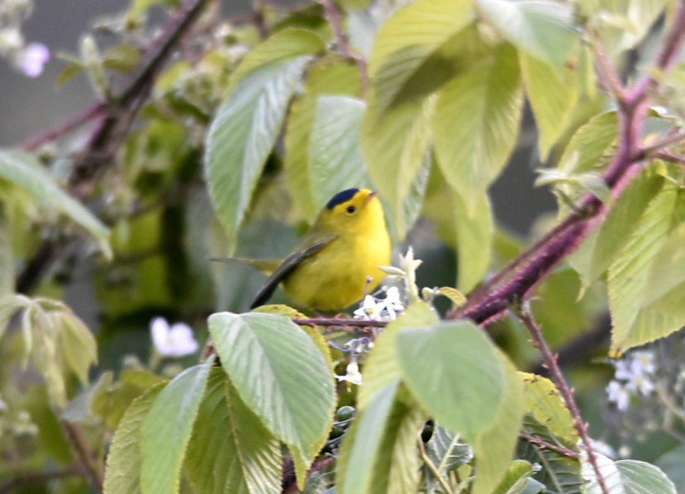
**Estimate the distance between the camera and the large green leaf at pixel column 247, row 136.**
around 880 mm

**Give the depth of the sunlit leaf at pixel column 478, row 123 relative to the camera.**
around 699 mm

**From where the camera is, is pixel column 338, row 134 the more distant one compared to the overlapping leaf at pixel column 277, row 377? (yes/no)**
yes

**How far does the camera sit from pixel column 661, row 287?**
around 673 mm

**Find the depth of pixel column 615, row 175.**
around 702 mm

**If I'm looking through this camera, how far away is pixel column 680, row 5?**
around 702 mm

**If I drew a straight line from pixel column 680, row 5 to the sunlit leaf at pixel column 478, row 123, how long would it be?**
around 125 mm

